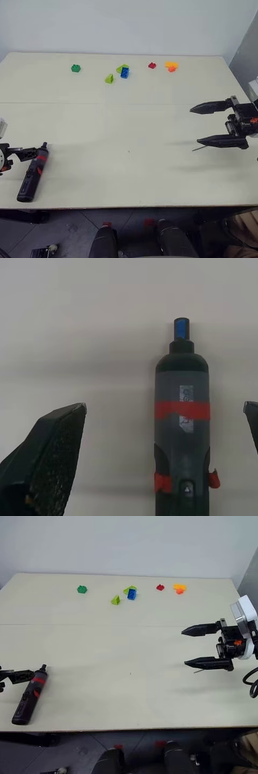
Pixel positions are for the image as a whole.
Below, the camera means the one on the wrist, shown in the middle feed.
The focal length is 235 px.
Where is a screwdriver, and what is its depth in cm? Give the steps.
Position in the image: (182, 440)
Edge pixels: (154, 423), (209, 423)
Size in the image = 209 − 154 = 55 px
Actual size ≈ 3.2 cm
Distance = focal length × actual size ÷ size in the image = 235 × 3.2 ÷ 55 = 13.7 cm
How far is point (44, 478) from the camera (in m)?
0.063
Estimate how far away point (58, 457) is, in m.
0.071
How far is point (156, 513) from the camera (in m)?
0.131
